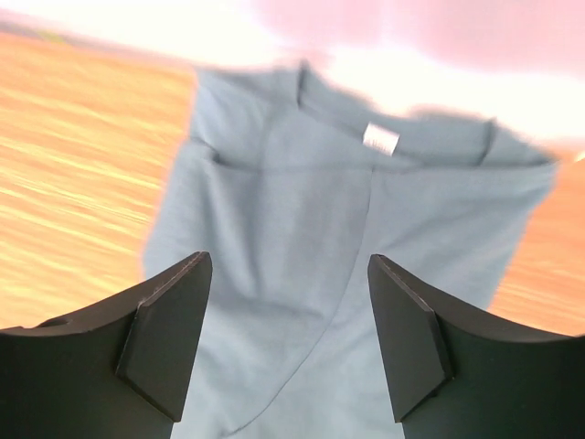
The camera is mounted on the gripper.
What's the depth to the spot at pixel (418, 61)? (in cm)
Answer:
I'd estimate 28 centimeters.
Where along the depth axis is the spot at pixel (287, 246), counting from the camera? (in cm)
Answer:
About 30 centimeters.
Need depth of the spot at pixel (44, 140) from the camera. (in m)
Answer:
Looks like 0.37 meters.
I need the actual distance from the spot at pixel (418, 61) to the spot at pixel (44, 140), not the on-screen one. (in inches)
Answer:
Around 15 inches, point to point.
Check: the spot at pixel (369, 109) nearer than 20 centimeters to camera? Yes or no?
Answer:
no
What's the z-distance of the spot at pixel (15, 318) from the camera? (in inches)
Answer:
Depth: 14 inches.
